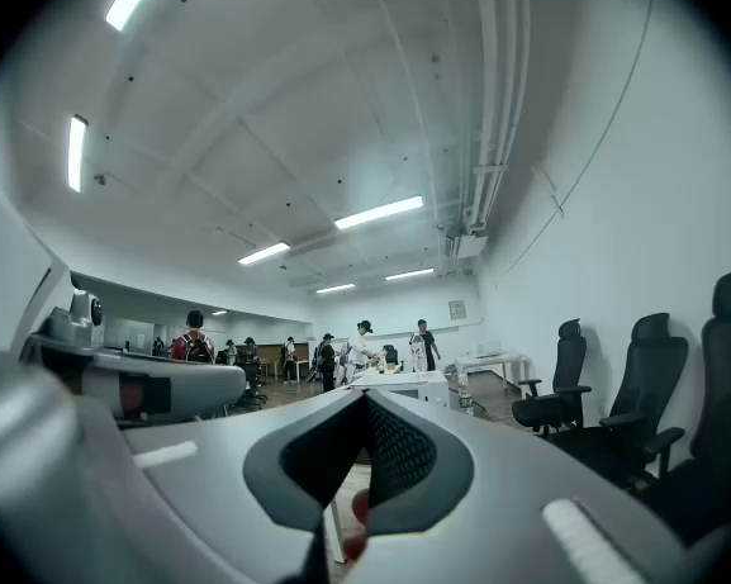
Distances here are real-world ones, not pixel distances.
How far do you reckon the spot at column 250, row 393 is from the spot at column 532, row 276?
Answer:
17 ft.
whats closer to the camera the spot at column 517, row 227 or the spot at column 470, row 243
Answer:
The spot at column 517, row 227.
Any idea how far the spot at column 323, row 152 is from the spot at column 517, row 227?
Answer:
10 ft.
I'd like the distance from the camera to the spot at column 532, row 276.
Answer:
7 ft.
